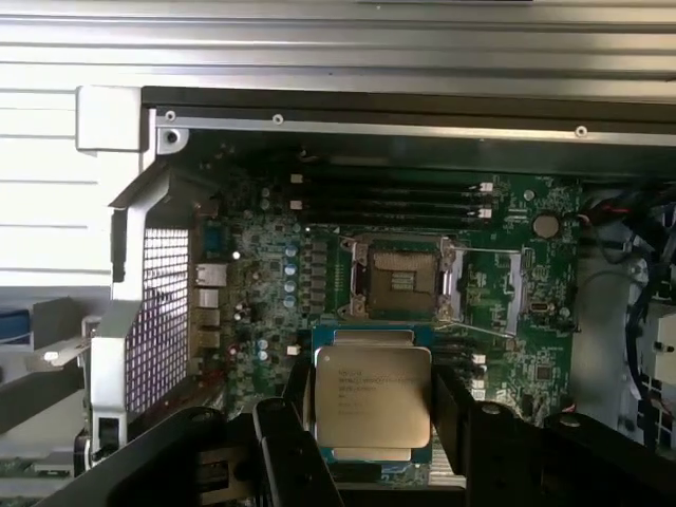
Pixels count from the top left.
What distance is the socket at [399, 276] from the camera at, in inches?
13.6 inches.
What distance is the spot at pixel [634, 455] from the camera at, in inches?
3.3 inches.
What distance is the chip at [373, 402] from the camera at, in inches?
5.4 inches.
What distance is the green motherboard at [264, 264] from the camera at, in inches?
13.7 inches.
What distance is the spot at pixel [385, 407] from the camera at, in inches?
5.4 inches.
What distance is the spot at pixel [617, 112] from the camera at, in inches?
7.4 inches.
